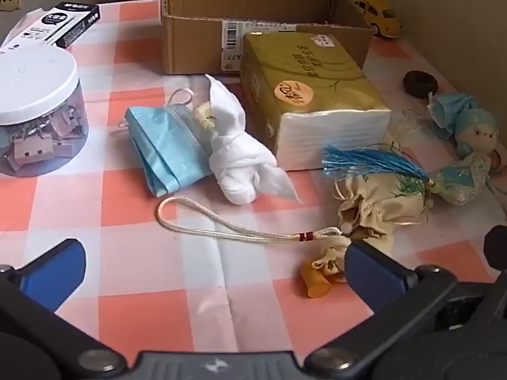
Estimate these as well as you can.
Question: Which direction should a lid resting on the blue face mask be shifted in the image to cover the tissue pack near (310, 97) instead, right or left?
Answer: Right

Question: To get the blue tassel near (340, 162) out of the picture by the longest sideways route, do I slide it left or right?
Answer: Left

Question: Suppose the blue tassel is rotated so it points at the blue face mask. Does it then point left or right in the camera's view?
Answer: Left

